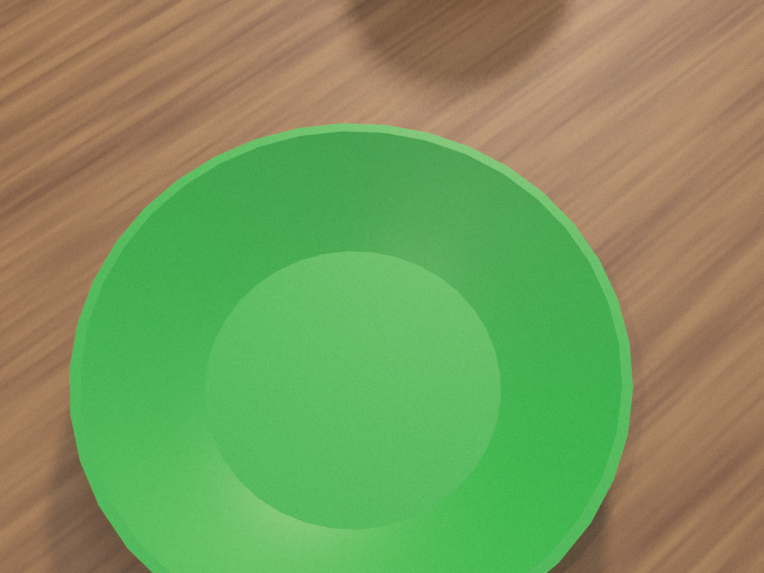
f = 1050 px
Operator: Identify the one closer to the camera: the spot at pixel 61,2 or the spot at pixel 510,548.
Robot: spot at pixel 510,548
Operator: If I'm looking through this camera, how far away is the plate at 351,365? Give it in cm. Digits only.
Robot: 31.5
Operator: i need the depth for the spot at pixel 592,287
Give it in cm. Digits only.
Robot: 30.7
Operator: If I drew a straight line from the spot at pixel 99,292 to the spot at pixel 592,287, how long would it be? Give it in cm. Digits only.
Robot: 14.3
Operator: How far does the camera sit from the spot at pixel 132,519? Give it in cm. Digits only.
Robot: 27.4
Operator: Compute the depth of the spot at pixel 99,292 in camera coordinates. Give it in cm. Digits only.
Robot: 30.2
